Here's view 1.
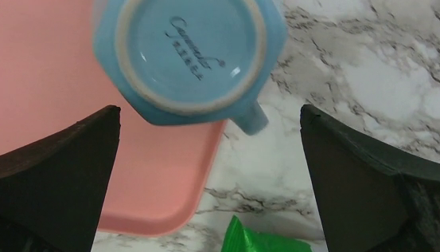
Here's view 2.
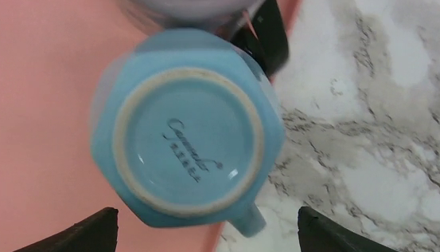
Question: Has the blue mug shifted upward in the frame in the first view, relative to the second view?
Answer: yes

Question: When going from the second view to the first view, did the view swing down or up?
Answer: down

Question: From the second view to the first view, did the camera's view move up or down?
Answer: down

